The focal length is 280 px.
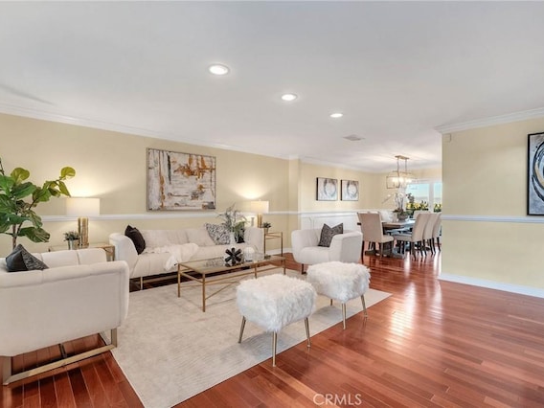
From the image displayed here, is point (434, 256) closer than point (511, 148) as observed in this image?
No

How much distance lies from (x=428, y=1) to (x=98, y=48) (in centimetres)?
233

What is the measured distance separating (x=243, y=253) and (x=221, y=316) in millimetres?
1066

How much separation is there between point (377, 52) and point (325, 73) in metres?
0.50

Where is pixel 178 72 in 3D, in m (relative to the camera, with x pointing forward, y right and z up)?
(2.53, -0.86, 1.21)

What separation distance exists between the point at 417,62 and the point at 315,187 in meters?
5.25

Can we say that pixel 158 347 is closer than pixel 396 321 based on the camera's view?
Yes

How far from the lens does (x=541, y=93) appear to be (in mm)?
3129

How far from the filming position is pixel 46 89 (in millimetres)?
2887

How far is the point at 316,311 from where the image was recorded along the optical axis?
313 cm

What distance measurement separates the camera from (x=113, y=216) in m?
4.25

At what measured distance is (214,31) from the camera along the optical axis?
6.33ft

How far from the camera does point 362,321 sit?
289 cm

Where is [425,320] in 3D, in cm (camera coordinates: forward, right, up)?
(292, 160, -121)

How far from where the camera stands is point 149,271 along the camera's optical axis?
3901 mm

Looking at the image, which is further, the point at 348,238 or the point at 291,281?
the point at 348,238

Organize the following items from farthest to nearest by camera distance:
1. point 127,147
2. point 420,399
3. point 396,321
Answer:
point 127,147
point 396,321
point 420,399

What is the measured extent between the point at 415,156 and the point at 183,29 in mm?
6744

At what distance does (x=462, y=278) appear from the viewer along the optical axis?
4325mm

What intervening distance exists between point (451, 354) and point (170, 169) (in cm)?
451

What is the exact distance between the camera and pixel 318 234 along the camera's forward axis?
483 cm

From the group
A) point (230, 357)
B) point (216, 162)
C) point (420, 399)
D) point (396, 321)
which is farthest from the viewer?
point (216, 162)

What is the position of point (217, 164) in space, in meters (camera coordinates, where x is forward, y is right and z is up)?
(5.49, -1.08, 0.79)
